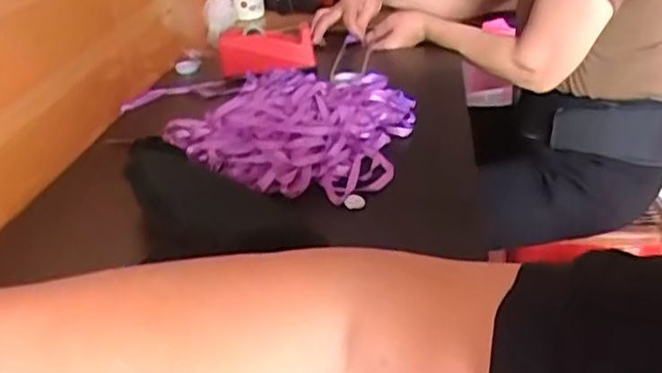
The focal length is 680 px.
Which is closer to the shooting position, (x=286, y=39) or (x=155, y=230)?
(x=155, y=230)

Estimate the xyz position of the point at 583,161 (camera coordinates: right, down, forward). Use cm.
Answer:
(39.6, -3.9, 106.6)

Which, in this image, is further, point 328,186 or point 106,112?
point 106,112

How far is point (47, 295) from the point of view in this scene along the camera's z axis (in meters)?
0.301

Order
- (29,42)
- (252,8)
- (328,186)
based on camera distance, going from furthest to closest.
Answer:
(252,8)
(29,42)
(328,186)

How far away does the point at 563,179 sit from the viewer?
1080 mm

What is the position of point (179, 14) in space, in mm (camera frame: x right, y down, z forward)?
(-314, -357, 1412)

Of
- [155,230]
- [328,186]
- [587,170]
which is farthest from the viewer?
[587,170]

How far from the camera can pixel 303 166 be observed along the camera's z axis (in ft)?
2.352

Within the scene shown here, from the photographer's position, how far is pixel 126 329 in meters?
0.290

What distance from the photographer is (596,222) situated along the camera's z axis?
3.739 ft

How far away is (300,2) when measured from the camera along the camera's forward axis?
1383 mm

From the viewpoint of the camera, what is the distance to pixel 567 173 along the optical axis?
42.48 inches

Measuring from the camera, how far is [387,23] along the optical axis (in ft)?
3.683

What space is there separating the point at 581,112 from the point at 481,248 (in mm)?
275

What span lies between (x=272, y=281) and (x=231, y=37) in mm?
796

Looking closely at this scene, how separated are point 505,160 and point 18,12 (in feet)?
2.397

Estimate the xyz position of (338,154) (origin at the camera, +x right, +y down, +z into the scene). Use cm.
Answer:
(0.8, -3.5, 74.9)

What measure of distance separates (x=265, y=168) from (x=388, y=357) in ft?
1.434

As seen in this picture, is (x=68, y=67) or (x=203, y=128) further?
(x=68, y=67)

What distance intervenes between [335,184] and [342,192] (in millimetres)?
21

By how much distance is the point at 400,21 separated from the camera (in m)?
1.122

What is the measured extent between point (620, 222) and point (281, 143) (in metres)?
0.721
